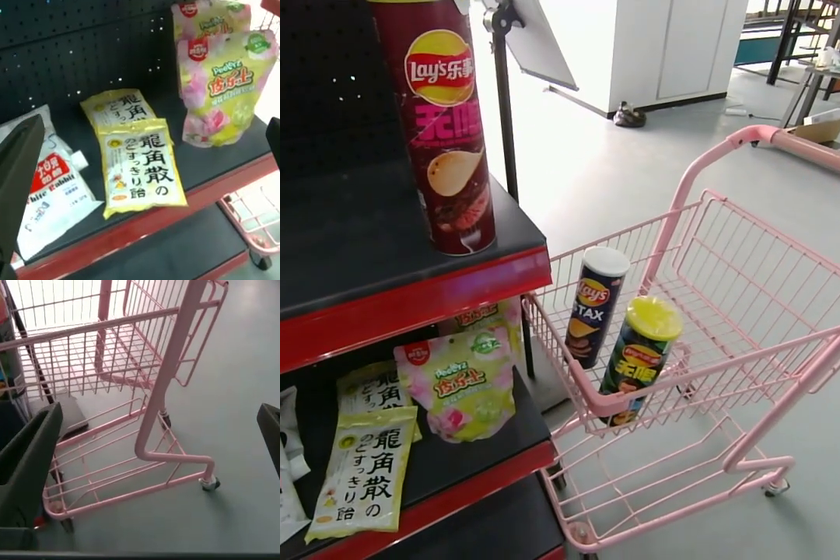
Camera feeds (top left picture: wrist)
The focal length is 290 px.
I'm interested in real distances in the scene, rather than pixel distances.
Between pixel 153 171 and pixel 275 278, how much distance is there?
2.223ft

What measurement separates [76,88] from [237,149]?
0.34 metres

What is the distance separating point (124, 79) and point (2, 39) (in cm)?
25.9

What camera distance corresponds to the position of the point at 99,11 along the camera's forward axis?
52.0 cm

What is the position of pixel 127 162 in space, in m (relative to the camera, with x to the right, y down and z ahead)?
(-0.021, 0.039, 0.494)

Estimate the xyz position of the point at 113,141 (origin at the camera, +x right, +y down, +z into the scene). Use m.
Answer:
(-0.048, 0.004, 0.528)

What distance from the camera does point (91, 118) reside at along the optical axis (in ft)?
1.90

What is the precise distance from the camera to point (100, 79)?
0.61 m

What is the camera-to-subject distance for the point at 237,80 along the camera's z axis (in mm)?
485

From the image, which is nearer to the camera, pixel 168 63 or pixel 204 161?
pixel 204 161

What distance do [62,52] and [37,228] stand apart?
316mm

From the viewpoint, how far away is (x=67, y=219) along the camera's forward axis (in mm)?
434

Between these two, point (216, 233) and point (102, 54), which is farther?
point (216, 233)

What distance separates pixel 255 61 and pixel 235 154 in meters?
0.17

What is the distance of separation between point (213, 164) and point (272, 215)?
2.033 ft

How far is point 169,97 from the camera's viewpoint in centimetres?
64.0

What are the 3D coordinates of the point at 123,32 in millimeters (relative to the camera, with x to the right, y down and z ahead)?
(-33, -213, 570)

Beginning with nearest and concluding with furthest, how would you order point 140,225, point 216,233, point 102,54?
point 140,225, point 102,54, point 216,233

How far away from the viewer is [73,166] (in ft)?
1.57

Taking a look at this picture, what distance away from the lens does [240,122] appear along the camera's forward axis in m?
0.54

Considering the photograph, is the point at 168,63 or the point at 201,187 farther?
the point at 168,63

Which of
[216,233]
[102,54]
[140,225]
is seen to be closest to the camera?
[140,225]

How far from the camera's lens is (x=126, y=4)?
0.54 m
